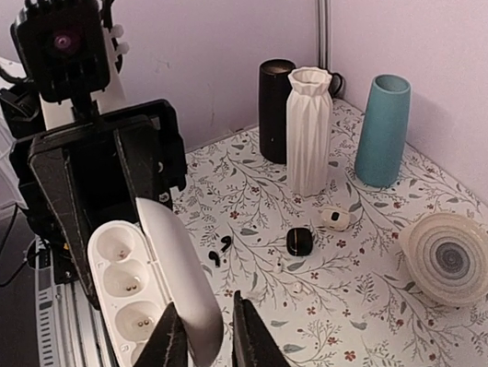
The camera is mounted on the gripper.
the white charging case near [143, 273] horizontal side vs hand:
left
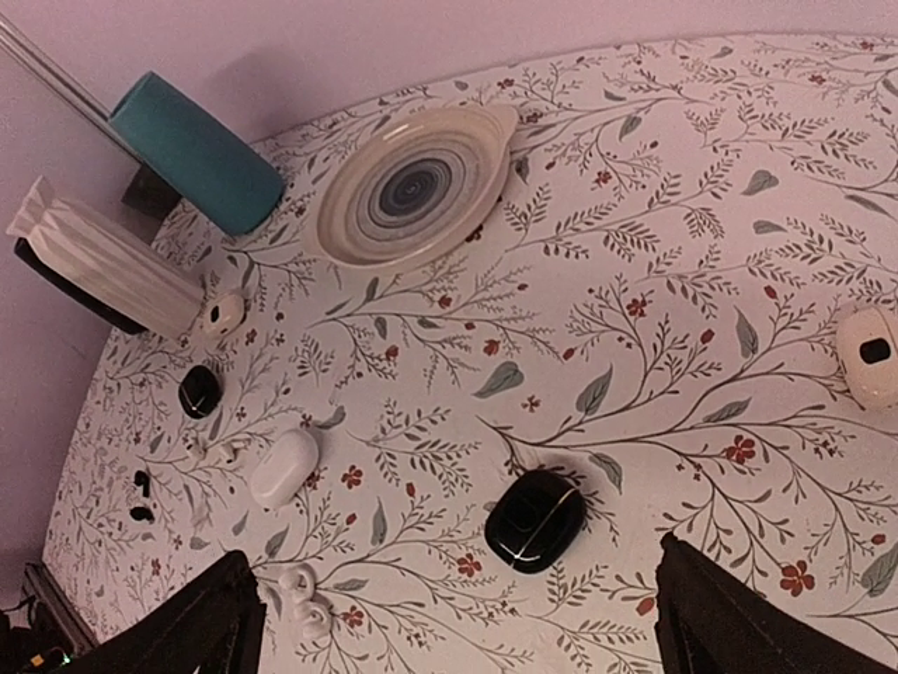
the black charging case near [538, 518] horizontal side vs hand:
right
